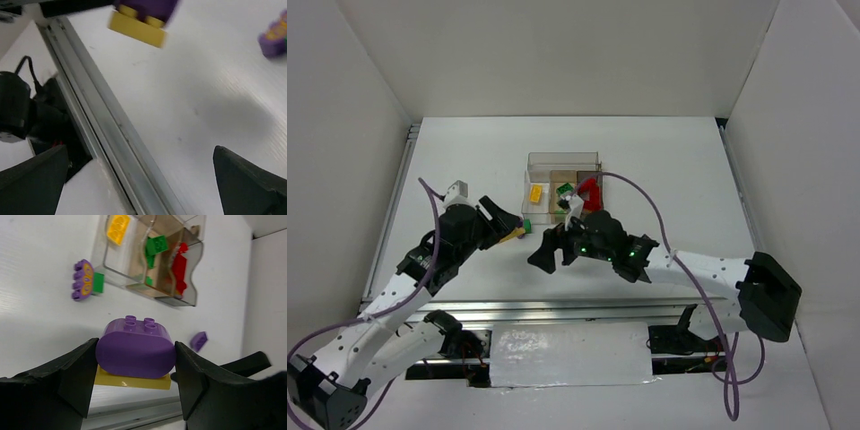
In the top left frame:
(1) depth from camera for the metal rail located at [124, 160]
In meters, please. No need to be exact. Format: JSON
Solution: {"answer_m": 0.36}
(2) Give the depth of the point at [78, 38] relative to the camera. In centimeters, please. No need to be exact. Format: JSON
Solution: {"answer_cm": 50}
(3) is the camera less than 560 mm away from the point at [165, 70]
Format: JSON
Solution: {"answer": true}
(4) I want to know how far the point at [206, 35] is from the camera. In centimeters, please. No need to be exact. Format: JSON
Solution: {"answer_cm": 34}
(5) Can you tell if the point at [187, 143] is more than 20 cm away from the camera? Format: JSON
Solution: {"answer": true}
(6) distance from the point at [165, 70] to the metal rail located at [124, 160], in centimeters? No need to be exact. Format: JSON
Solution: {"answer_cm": 14}
